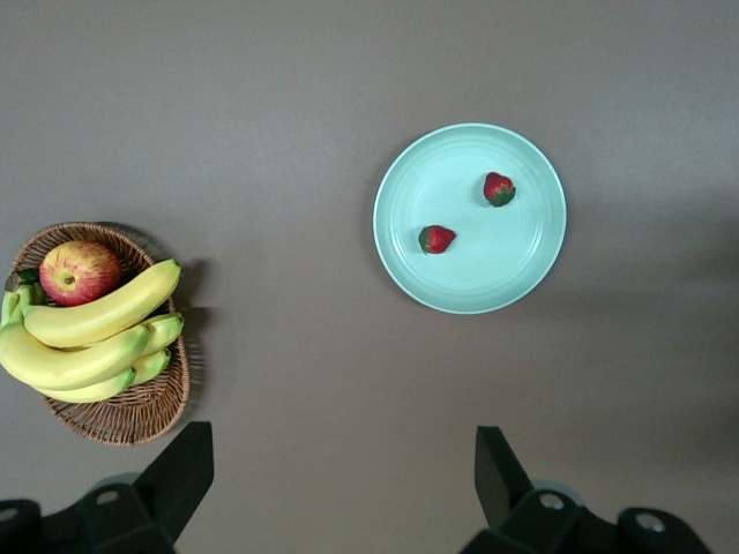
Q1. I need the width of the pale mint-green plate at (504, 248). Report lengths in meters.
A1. Something like 0.199 m.

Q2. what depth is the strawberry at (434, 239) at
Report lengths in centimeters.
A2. Maybe 46.6 cm.

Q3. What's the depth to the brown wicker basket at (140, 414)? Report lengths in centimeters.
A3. Roughly 56.4 cm.

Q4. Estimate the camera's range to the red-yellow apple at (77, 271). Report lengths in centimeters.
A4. 46.7 cm or so.

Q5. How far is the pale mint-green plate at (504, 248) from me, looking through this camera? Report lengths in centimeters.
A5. Around 48.6 cm.

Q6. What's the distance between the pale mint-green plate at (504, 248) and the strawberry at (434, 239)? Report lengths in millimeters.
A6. About 81 mm, straight-line.

